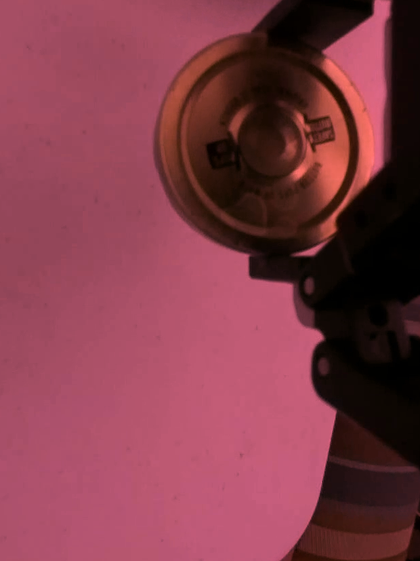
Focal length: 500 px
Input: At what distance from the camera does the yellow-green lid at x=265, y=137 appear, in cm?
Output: 14.1
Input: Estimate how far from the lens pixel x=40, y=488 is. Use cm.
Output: 19.6
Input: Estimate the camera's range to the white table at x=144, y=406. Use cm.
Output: 21.0
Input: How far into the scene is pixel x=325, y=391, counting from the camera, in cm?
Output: 11.4
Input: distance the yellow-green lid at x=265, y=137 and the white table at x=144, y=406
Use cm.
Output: 12.3
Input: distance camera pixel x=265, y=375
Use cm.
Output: 23.1
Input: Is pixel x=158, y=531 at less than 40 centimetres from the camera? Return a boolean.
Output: True
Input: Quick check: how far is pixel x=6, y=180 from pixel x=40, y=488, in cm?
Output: 11.6
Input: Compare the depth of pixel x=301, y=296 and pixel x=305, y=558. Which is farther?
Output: pixel x=305, y=558
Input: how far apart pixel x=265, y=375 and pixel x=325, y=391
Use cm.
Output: 11.9
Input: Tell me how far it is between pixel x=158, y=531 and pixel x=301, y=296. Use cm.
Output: 14.3
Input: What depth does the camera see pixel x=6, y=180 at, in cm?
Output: 18.2
